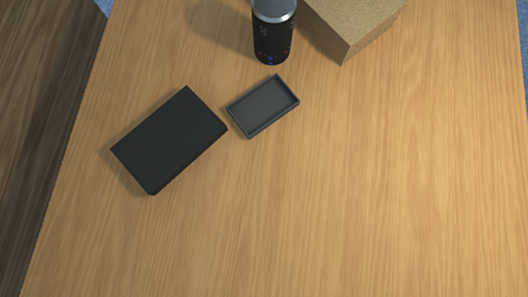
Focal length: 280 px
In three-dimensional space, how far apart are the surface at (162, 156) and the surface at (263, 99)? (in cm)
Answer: approximately 19.4 cm
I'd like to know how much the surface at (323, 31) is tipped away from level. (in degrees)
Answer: approximately 90°
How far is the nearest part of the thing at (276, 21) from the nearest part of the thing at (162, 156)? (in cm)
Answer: approximately 12.8 cm
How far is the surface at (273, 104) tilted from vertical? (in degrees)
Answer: approximately 90°
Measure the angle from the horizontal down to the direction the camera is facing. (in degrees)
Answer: approximately 76°
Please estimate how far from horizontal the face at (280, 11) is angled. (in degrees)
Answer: approximately 0°
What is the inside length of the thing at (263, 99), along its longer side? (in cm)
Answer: approximately 10.3 cm
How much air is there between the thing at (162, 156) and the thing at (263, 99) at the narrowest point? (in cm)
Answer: approximately 1.8 cm
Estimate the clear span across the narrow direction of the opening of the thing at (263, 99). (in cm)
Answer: approximately 6.2 cm
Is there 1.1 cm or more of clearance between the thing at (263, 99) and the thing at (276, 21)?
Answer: yes
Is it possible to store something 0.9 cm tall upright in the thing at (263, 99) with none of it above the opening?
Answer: yes
